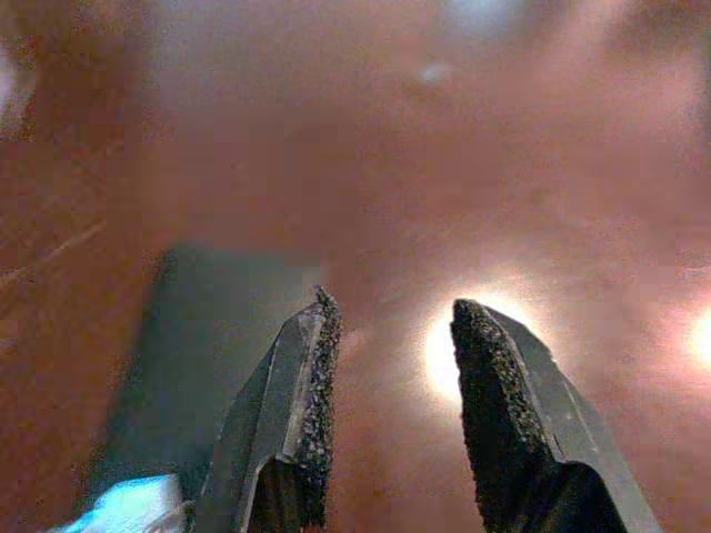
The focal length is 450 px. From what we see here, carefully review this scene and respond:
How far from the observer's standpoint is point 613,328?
0.521 ft

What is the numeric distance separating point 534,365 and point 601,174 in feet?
0.52

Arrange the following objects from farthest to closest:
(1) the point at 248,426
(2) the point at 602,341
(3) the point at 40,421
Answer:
(2) the point at 602,341
(3) the point at 40,421
(1) the point at 248,426

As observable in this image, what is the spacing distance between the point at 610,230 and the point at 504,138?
62 mm

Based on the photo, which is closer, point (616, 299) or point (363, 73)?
point (616, 299)

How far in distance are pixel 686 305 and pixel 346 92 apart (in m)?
0.17

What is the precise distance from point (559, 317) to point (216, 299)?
0.389 feet

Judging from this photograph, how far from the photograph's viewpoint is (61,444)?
0.382ft

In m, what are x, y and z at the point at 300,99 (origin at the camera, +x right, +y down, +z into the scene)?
(-0.026, -0.075, 0.204)

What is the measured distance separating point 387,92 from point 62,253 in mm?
152

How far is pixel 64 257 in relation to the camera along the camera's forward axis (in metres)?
0.15

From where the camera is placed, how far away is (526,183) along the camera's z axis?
0.635 feet

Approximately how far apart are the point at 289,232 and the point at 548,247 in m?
0.10

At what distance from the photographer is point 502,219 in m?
0.18

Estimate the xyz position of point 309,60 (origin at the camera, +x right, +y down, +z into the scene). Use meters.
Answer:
(-0.023, -0.100, 0.220)

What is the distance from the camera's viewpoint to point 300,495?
0.223 ft

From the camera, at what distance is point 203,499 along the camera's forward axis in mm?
63

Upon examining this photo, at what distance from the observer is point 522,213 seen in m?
0.18

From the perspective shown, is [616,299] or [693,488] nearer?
[693,488]

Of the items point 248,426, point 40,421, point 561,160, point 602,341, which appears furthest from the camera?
point 561,160

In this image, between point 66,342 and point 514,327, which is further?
point 66,342

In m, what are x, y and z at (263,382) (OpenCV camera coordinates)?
(-0.016, 0.021, 0.079)

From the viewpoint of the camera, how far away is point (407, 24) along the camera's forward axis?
0.819 feet
